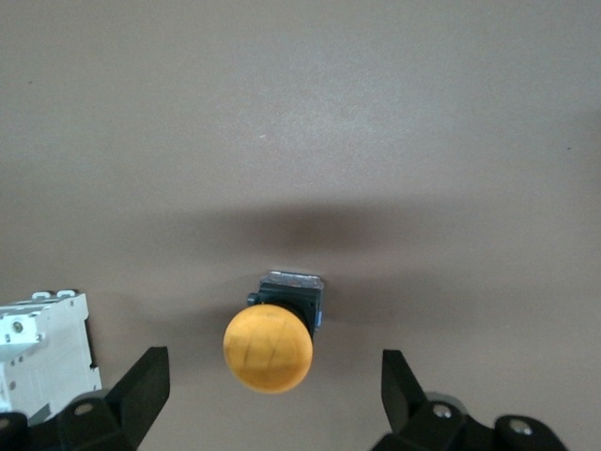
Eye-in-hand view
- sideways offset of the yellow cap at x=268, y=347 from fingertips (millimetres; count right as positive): -4
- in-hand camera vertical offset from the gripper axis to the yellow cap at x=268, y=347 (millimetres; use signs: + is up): 12
